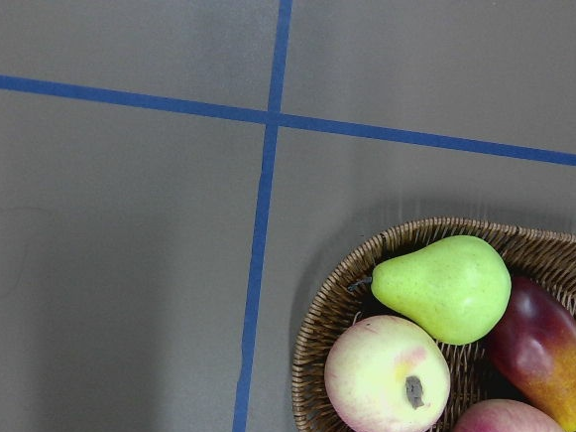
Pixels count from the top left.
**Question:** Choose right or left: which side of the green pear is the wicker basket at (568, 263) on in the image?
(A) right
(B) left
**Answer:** (A)

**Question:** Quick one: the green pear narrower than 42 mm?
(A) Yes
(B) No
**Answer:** (B)

